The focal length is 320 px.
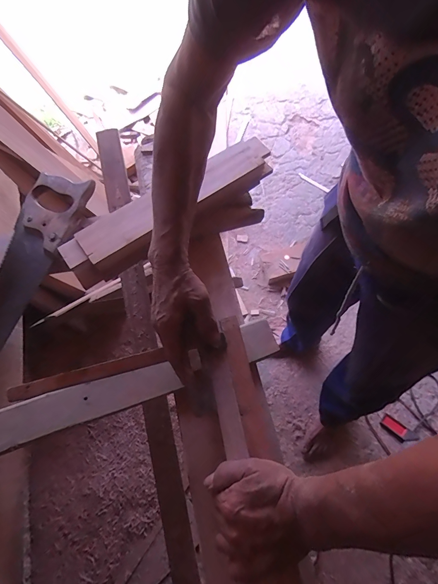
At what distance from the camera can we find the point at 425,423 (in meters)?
1.074

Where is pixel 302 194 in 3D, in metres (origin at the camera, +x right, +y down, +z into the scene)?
(0.405, -0.478, 1.542)

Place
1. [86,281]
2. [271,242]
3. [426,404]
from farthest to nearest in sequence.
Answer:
[271,242] → [426,404] → [86,281]

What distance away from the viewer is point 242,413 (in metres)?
0.407

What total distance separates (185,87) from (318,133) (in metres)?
1.567

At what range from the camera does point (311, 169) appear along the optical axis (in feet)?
5.233

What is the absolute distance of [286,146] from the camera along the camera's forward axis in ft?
5.512

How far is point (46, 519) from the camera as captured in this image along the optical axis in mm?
944

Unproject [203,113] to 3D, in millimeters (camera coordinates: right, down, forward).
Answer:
(-19, -219, 388)

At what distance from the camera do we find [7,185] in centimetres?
75.1

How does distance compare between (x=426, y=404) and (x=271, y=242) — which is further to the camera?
(x=271, y=242)

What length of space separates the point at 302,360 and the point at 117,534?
814mm

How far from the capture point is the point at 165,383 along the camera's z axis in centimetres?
49.2

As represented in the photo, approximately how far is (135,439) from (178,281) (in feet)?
2.880

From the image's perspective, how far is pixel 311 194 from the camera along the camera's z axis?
1532mm

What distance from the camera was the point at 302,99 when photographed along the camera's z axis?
1.792 meters

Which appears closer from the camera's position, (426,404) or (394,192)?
(394,192)

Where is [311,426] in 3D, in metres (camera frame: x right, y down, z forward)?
(0.317, 0.464, 1.087)

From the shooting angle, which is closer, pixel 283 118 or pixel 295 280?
pixel 295 280

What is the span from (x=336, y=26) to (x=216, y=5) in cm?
11.9

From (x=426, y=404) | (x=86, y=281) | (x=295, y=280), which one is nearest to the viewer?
(x=86, y=281)

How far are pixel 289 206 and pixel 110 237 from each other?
117.1 centimetres

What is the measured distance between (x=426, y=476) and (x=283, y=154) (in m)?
1.677
